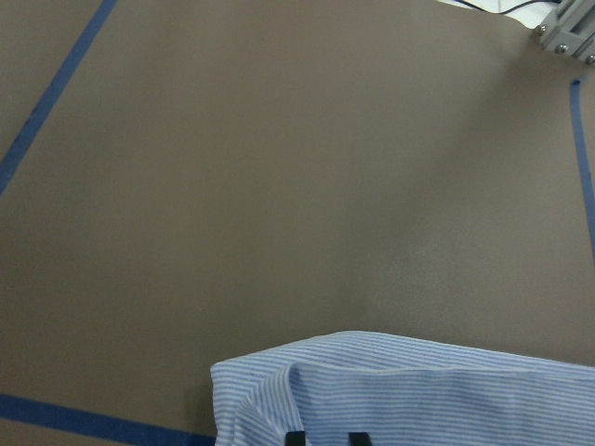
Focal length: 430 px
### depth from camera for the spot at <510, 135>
34.9 cm

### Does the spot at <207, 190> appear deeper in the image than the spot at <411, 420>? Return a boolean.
true

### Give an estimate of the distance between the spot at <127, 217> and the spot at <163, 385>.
9.8 cm

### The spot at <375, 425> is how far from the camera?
21.4 cm

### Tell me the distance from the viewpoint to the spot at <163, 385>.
21.9 cm

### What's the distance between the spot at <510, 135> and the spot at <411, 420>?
24.4 cm

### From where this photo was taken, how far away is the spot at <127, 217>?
25.5 cm

